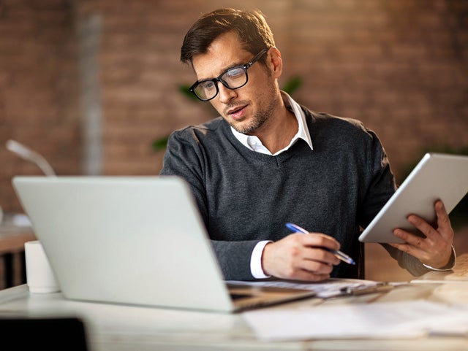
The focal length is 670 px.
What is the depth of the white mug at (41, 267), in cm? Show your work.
Edges: (27, 242), (45, 293)
True size: about 10.8 cm
Apparent size = sqrt((45 - 27)^2 + (293 - 242)^2) = 54 px
Depth = focal length * true size / apparent size = 670 * 10.8 / 54 = 134.0 cm
